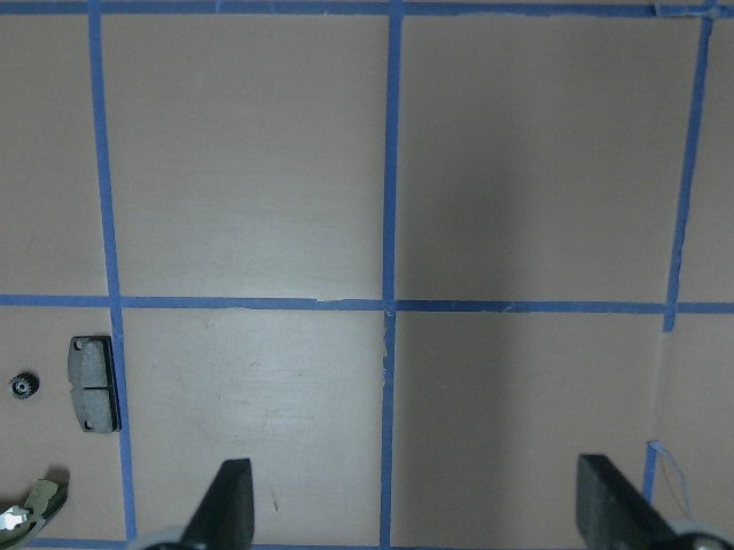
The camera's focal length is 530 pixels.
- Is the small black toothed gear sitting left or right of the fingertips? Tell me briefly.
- The answer is left.
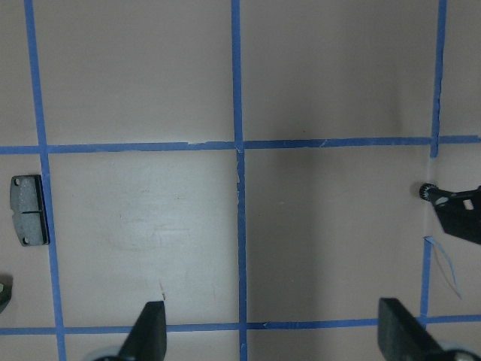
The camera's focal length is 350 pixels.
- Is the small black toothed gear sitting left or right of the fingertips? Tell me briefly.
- The answer is right.
